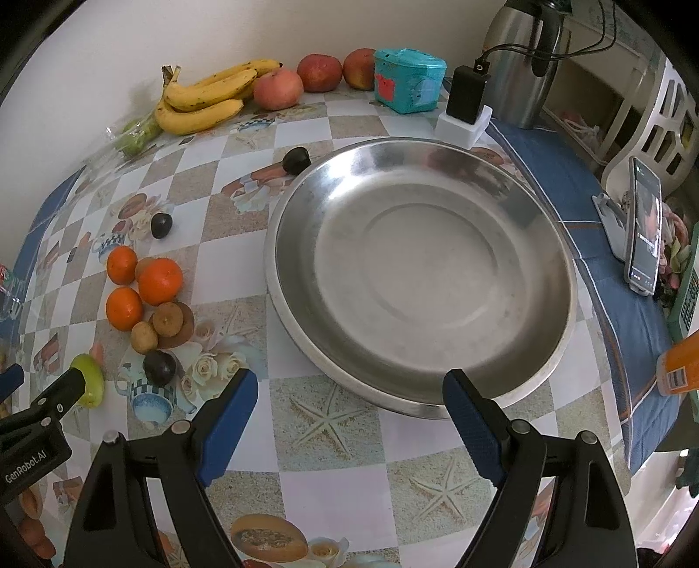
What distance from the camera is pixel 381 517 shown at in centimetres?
12.5

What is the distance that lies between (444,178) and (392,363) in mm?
179

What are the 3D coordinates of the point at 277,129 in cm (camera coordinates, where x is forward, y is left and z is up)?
(28.1, 8.9, 21.7)

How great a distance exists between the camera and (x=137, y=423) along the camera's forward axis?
14.6cm

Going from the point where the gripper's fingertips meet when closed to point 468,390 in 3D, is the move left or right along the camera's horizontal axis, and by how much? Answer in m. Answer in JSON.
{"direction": "right", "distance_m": 0.044}

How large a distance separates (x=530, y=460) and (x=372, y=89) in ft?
1.568

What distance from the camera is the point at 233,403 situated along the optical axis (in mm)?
85

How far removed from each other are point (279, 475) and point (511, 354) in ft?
0.575

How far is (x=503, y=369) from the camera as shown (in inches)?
6.07

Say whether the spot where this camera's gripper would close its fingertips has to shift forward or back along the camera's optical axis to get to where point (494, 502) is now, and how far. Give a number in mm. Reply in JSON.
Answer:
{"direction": "back", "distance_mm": 86}

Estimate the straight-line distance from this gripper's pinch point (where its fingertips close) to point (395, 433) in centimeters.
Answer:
5.7

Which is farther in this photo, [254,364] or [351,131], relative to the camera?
[351,131]

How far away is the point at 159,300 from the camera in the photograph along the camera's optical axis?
166mm

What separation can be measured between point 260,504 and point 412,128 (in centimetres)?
40.1

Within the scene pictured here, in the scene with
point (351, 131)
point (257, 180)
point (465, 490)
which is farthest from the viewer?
point (351, 131)

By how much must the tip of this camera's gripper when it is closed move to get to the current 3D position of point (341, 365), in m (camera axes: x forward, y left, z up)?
(0.008, 0.004, 0.003)

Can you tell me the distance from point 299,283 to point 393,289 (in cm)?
6.6

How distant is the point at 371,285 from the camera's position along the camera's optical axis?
19.0cm

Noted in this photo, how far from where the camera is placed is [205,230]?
8.57 inches

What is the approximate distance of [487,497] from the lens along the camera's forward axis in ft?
0.407

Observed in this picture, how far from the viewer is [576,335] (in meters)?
0.166

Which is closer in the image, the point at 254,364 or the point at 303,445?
the point at 303,445

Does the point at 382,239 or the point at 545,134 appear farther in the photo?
the point at 545,134

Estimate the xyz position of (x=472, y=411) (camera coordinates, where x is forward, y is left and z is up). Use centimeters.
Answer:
(8.0, -4.3, -3.9)

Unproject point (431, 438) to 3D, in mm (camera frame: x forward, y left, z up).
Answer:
(146, -52, -86)

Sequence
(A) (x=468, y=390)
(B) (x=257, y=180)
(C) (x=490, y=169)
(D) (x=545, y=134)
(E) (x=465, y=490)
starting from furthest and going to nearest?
1. (D) (x=545, y=134)
2. (B) (x=257, y=180)
3. (C) (x=490, y=169)
4. (E) (x=465, y=490)
5. (A) (x=468, y=390)

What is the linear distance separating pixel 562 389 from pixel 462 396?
0.142 metres
